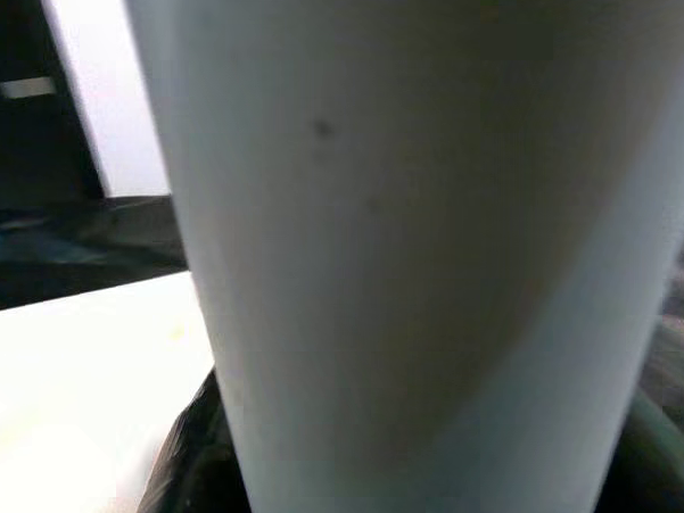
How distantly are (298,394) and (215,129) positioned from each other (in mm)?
31

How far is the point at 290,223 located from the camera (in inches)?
1.82

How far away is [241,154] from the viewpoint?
0.045 metres

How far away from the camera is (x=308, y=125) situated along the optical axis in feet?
0.138

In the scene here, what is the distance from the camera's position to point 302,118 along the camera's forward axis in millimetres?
42

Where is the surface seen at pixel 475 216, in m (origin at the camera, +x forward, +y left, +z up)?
(0.044, -0.013, 0.004)

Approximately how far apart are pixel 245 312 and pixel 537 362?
33mm

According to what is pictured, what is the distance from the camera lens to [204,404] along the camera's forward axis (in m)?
0.064

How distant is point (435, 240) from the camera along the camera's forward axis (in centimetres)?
4.4

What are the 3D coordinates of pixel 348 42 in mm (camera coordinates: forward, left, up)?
(39, -1, 18)

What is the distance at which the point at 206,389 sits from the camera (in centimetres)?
6.7

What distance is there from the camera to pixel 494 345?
4.9cm

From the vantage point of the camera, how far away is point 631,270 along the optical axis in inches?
1.99

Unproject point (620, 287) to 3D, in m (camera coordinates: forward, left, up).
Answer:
(0.051, -0.031, -0.003)

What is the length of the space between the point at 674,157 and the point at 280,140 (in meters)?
0.039

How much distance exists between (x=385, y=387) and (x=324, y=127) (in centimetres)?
2.8
